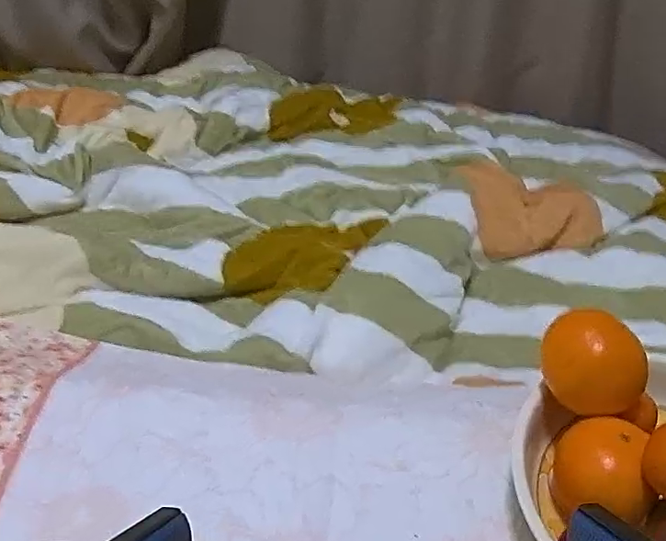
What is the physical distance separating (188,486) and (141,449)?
0.037 metres

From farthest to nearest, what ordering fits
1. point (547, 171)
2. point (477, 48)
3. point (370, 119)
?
point (477, 48) > point (370, 119) > point (547, 171)

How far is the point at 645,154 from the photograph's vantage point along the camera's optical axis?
121.5cm

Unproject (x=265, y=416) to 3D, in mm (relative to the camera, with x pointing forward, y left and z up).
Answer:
(370, 37, -80)

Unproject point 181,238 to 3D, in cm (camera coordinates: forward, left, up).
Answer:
(82.9, 18.5, 4.2)

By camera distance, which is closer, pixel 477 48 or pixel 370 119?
pixel 370 119

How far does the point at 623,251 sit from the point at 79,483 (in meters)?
0.795

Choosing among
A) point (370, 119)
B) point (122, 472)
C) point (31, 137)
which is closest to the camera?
point (122, 472)

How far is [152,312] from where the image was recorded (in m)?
0.729

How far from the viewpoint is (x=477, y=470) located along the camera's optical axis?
1.130ft

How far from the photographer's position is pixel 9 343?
42.7 centimetres

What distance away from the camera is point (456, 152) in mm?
1064

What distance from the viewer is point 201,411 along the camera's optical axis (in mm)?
369

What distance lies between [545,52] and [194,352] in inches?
41.21

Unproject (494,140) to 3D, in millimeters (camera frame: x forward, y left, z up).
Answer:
(1184, -282, 234)

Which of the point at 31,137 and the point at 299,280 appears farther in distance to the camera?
the point at 31,137

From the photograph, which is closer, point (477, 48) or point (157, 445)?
point (157, 445)

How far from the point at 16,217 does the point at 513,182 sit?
2.304ft

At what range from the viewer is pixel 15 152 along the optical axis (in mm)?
943

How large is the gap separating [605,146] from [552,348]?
1006 mm

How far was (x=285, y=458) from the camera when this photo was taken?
1.132 ft

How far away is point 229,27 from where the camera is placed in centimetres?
136.3

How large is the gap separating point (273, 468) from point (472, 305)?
50.6 centimetres
